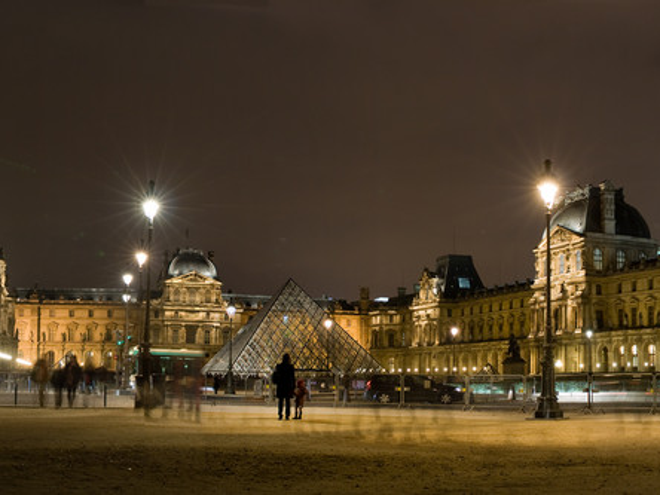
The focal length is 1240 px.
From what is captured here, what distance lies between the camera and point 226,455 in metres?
15.4

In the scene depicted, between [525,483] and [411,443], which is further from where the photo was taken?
[411,443]

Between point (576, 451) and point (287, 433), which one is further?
point (287, 433)

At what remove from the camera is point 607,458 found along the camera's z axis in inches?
601

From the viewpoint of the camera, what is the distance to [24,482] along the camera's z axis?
1207 centimetres

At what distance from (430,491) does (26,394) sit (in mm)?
34640

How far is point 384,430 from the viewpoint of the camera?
21838 millimetres

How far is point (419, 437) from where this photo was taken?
1955 cm

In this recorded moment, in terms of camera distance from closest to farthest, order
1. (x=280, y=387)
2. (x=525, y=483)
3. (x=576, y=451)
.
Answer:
(x=525, y=483) → (x=576, y=451) → (x=280, y=387)

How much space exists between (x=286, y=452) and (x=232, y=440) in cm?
234

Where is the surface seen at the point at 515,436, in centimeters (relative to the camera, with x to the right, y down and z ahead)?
(298, 304, 1982)

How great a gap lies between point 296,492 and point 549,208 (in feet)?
56.7

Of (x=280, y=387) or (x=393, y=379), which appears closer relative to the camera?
(x=280, y=387)

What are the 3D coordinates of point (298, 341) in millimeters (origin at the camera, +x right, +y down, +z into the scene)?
(-1640, 4863, 64455)

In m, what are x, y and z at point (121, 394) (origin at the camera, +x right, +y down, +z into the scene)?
(-8.29, 5.86, 49.71)

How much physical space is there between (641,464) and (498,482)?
262 centimetres

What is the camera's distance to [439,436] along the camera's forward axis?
1989 centimetres

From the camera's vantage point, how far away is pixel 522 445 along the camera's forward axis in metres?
17.7

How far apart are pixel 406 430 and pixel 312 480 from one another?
9.32 metres

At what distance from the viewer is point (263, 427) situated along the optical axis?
22328mm

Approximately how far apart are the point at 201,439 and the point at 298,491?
6915 mm

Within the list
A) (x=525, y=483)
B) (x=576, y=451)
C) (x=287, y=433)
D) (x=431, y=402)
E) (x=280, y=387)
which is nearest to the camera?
(x=525, y=483)

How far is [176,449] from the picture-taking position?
638 inches
